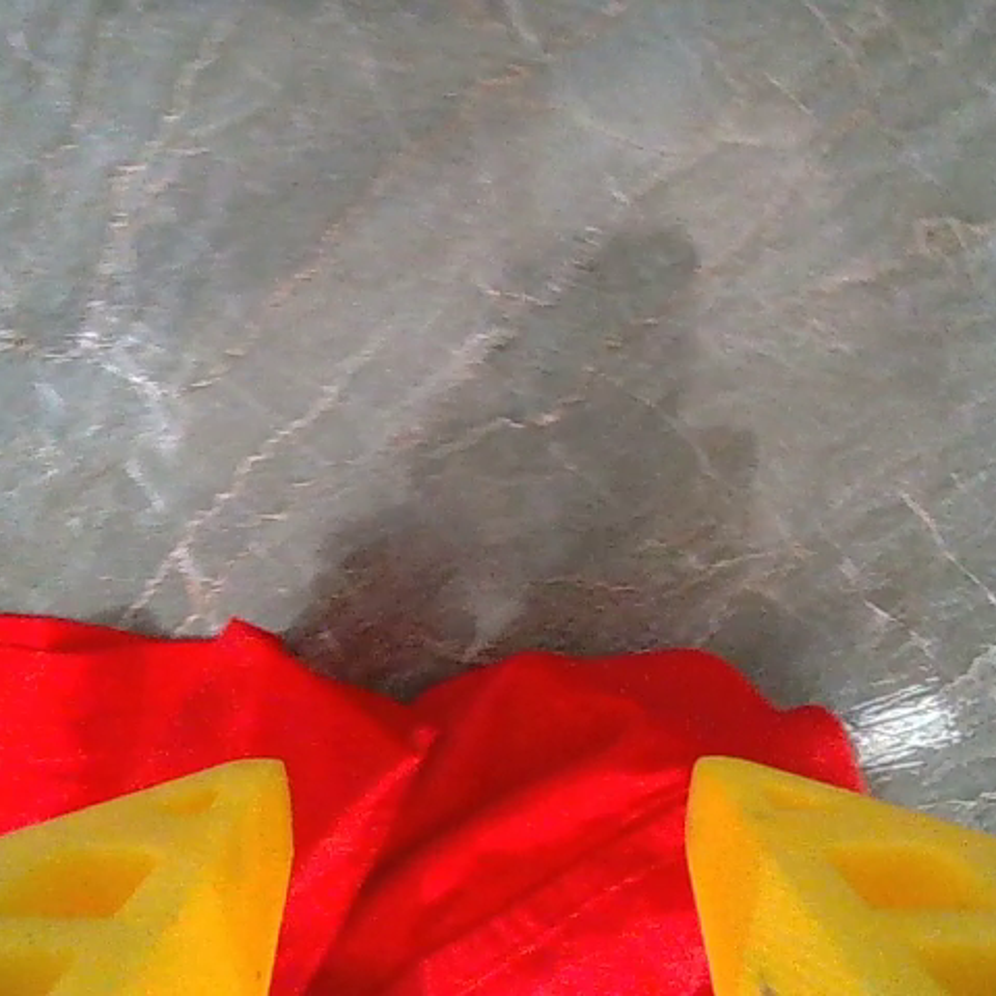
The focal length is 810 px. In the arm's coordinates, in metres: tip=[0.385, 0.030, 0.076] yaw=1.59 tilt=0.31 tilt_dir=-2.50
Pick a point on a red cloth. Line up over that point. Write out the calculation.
Red cloth: pixel (488, 828)
Spot straight below the gripper: (540, 636)
Error right in the picture ≈ -0.005 m
Error up in the picture ≈ -0.024 m
Picture right, in the arm's axes = (cos(yaw), sin(yaw)) = (cos(1.59), sin(1.59)) = (-0.019, 1.000)
Picture up, in the arm's axes = (-sin(yaw), cos(yaw)) = (-1.000, -0.019)
Move = error right × picture right + error up × picture up = -0.005 × (-0.019, 1.000) + (-0.024) × (-1.000, -0.019) = (0.024, -0.005) m
New position = tip + move = (0.385, 0.030) + (0.024, -0.005) = (0.409, 0.025) m
Length of the move = √(0.024² + (-0.005)²) = 0.025 m
Already lined up (within 0.02 m)? 0.025 ≥ 0.02, so no
